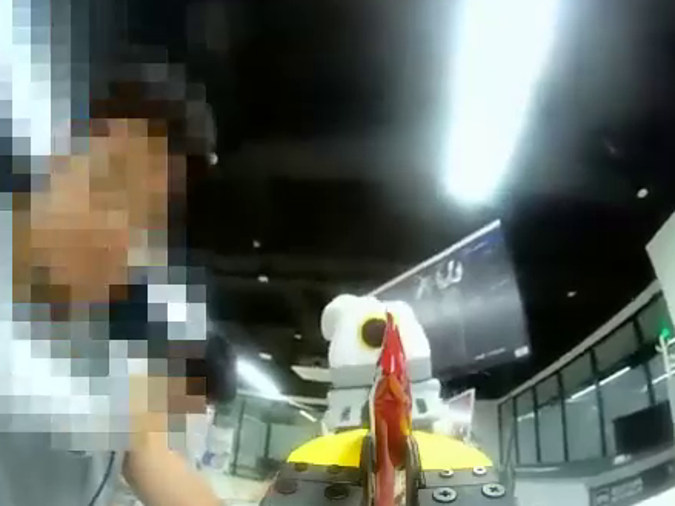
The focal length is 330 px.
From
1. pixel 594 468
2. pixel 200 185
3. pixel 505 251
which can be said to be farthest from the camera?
pixel 200 185

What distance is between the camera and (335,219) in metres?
2.58

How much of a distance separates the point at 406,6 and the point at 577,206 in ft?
6.00

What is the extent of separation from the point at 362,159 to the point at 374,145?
5.56 inches

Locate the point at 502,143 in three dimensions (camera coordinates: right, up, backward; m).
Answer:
(0.915, 0.650, -1.618)

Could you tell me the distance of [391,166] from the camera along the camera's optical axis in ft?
6.97

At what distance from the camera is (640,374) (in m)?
2.18

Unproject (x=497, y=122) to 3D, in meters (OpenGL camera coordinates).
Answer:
(0.846, 0.743, -1.529)

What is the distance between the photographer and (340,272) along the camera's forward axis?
10.040 feet

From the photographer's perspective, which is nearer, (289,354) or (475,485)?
(475,485)

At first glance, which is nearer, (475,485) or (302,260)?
(475,485)

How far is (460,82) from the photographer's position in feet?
5.17

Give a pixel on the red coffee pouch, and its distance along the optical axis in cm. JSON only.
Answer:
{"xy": [386, 420], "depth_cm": 9.5}

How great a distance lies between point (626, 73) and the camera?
1.11 m

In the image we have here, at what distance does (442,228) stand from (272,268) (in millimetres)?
1655

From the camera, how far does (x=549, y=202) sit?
6.465 ft

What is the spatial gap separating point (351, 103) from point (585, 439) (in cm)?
464.7

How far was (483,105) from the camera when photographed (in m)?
1.48
